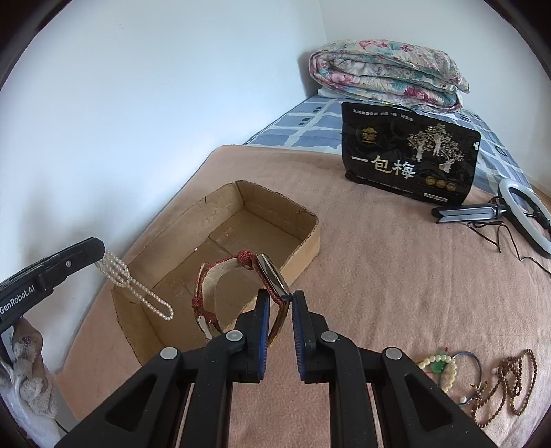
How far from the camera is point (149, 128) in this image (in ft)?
1.125

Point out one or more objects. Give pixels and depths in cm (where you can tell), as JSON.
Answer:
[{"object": "bead bracelet", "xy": [444, 369]}, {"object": "pearls", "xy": [138, 289], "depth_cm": 26.5}, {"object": "box", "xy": [307, 241], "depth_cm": 22.8}, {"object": "blanket", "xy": [379, 276], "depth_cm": 24.7}, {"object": "watch", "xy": [272, 276], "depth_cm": 11.9}]

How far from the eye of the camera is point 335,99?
80.3 cm

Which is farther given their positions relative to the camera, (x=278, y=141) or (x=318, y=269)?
(x=278, y=141)

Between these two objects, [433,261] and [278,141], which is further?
[278,141]

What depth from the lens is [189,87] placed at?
37.9 cm

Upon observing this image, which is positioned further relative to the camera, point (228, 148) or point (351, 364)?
point (228, 148)

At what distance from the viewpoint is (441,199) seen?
0.280m

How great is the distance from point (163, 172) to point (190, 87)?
0.224m

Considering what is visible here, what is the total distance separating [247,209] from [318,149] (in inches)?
10.06

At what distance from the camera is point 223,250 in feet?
1.018

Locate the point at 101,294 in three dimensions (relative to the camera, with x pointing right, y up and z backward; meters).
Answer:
(-0.349, -0.110, -0.302)

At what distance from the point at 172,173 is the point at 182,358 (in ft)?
1.546

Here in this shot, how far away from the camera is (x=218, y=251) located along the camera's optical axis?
0.311 metres

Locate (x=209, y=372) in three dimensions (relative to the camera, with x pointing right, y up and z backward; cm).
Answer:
(-2.3, -4.5, -5.9)

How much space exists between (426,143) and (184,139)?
49.9cm

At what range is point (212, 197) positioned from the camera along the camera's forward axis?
1.037 ft

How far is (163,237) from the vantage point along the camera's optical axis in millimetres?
279
